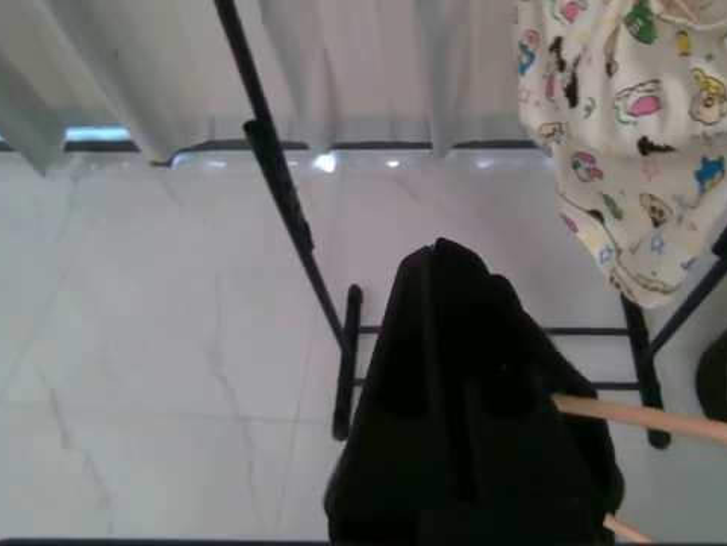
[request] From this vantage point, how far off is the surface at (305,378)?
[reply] 1.24 m
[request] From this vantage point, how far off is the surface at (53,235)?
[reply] 1.58 m
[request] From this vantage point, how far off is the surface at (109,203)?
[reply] 1.64 m
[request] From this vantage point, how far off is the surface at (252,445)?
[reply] 1.16 m
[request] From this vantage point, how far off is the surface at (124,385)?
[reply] 1.28 m
